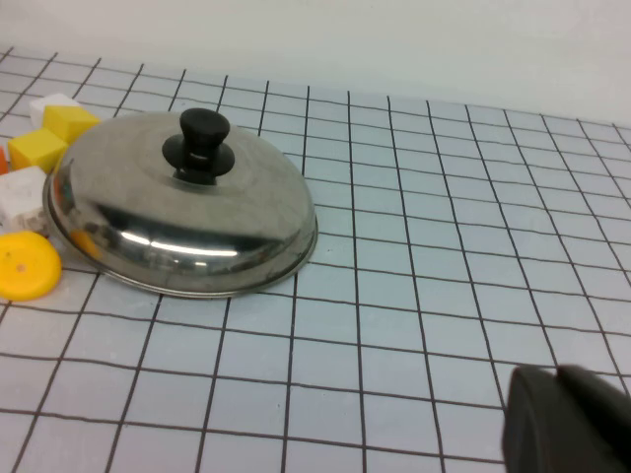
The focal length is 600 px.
I'd like to know the width of the lid. Answer in cm. Format: JSON
Answer: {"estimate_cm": 20.5}
